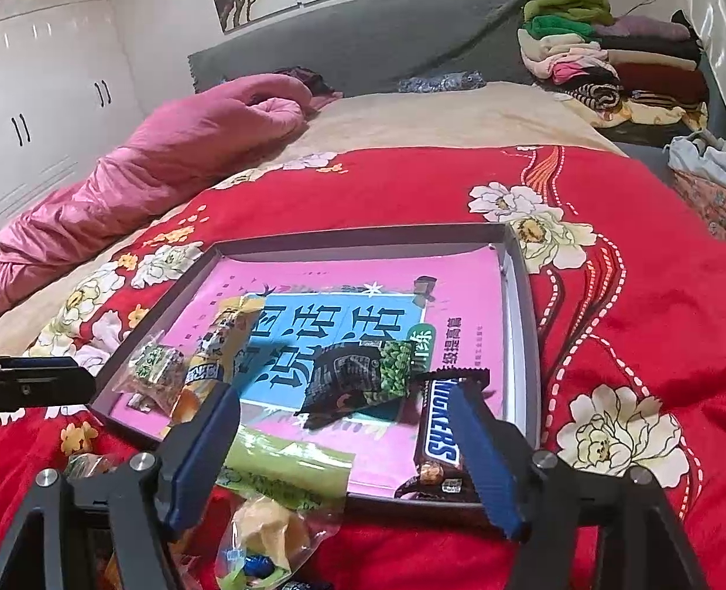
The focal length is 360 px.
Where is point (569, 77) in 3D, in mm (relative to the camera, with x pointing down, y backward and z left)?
(-900, -1114, -877)

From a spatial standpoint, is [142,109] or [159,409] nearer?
[159,409]

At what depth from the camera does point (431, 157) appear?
1.809ft

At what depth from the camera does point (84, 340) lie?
1.088 feet

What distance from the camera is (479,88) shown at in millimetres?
1386

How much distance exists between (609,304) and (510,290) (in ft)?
0.244

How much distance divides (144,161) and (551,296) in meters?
0.813

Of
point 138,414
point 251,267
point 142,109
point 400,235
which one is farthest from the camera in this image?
point 142,109

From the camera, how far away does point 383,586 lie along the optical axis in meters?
0.119

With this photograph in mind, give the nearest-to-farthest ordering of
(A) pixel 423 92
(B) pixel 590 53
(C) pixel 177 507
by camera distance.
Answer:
1. (C) pixel 177 507
2. (B) pixel 590 53
3. (A) pixel 423 92

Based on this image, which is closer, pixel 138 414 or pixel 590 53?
pixel 138 414

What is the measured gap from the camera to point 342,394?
7.71 inches

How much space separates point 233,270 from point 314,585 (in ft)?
1.015

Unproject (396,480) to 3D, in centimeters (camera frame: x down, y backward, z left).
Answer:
(9.3, -16.3, -1.8)

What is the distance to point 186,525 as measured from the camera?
0.061m

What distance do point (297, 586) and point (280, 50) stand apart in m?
2.368

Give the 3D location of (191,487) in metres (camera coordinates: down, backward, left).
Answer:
(0.046, -0.069, 0.040)

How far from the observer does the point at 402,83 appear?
1676 mm

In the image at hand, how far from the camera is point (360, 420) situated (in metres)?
0.197

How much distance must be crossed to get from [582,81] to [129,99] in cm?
306.5

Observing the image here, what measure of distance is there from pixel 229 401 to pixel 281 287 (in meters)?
0.231

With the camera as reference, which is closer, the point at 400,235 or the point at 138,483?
the point at 138,483

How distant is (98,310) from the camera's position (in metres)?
0.342
